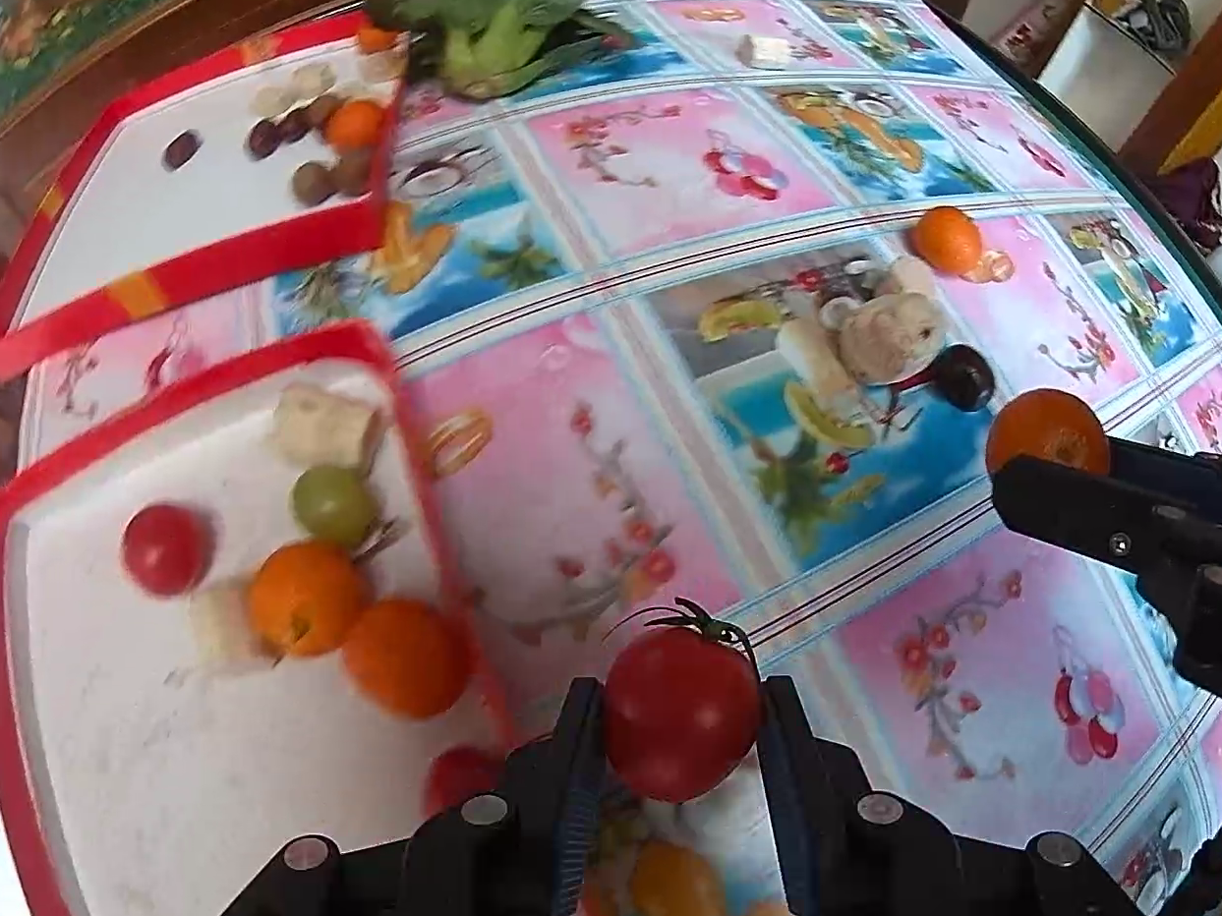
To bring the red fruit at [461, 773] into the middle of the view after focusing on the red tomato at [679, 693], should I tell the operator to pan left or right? left
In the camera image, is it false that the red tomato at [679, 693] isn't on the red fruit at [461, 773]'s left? no
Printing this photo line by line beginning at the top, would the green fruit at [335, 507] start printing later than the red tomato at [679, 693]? no
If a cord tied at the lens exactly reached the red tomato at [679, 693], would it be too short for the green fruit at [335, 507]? yes
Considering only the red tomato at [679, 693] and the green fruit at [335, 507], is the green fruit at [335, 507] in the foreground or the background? the background
